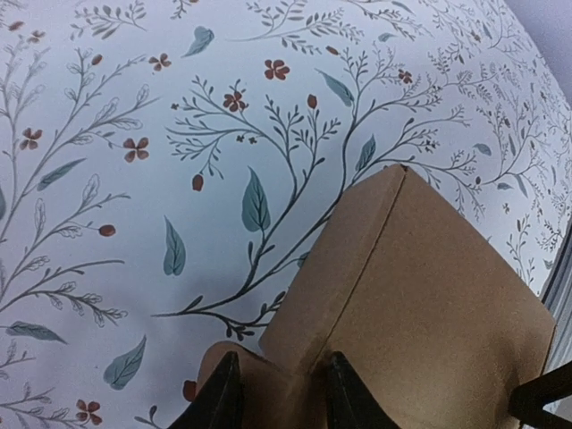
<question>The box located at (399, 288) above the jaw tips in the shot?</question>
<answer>Yes</answer>
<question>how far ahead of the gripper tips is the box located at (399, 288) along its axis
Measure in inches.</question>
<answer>0.8 in</answer>
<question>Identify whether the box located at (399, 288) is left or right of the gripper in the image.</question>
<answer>Right</answer>
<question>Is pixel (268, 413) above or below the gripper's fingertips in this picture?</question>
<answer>Below</answer>
